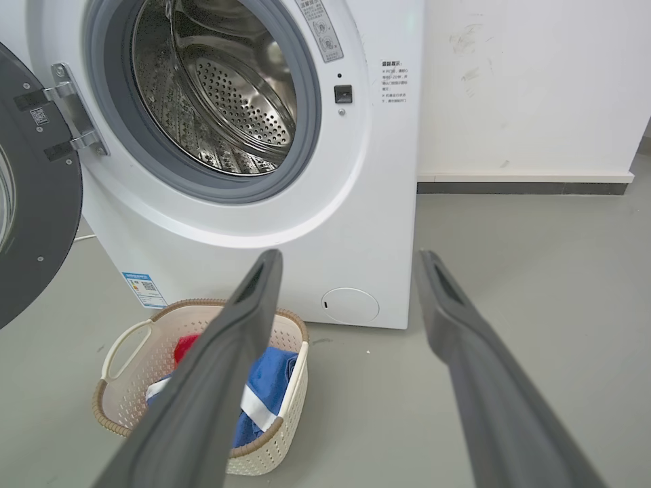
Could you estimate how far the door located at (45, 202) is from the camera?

19.3 inches.

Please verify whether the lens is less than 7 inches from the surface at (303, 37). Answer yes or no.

No.

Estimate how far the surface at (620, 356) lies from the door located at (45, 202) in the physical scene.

39.4 inches.

